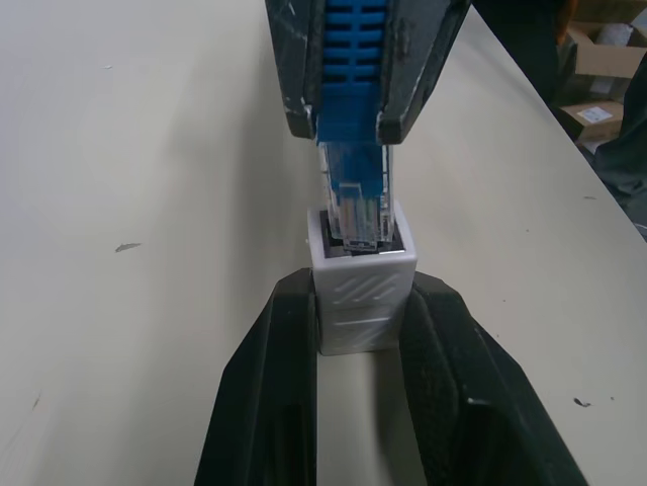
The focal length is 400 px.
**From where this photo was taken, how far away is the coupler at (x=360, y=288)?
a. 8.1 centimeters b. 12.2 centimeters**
a

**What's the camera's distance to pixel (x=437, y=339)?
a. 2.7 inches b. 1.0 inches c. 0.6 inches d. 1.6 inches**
a

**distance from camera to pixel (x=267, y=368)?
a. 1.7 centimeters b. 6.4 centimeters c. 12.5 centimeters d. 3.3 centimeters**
b

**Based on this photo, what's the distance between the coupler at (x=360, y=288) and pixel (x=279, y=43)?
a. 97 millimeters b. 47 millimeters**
b

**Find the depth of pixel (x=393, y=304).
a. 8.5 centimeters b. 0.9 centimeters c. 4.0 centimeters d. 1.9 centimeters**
a

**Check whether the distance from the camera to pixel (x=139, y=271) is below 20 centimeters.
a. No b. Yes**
b

